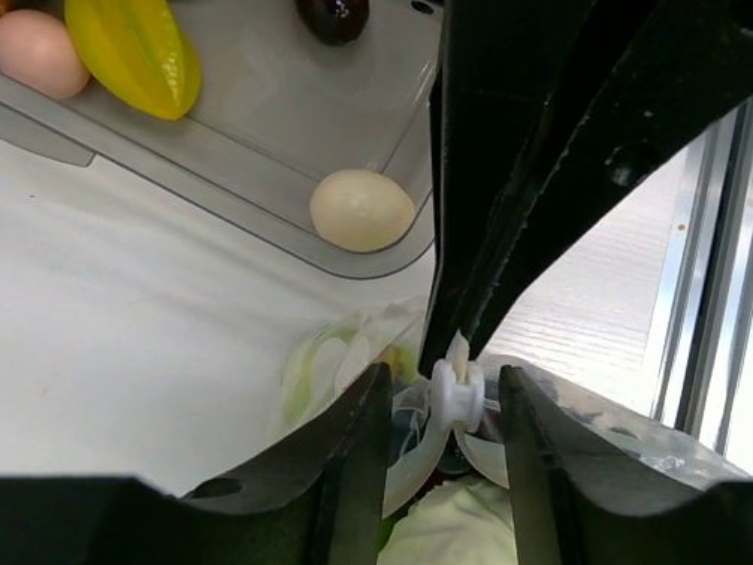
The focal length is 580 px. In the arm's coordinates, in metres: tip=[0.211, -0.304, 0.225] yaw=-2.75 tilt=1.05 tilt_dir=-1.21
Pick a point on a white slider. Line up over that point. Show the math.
White slider: pixel (456, 387)
Where the gripper would land: (434, 402)
Error right in the picture ≈ 0.001 m
Error up in the picture ≈ -0.002 m
Picture right, in the arm's axes = (cos(yaw), sin(yaw)) = (cos(-2.75), sin(-2.75)) = (-0.924, -0.382)
Picture up, in the arm's axes = (-sin(yaw), cos(yaw)) = (0.382, -0.924)
Move = error right · picture right + error up · picture up = 0.001 · (-0.924, -0.382) + (-0.002) · (0.382, -0.924) = (-0.002, 0.001) m
New position = tip + move = (0.211, -0.304) + (-0.002, 0.001) = (0.209, -0.303) m
Distance to move = √((-0.002)² + 0.001²) = 0.002 m
Lined up already (within 0.02 m)? 0.002 < 0.02, so yes
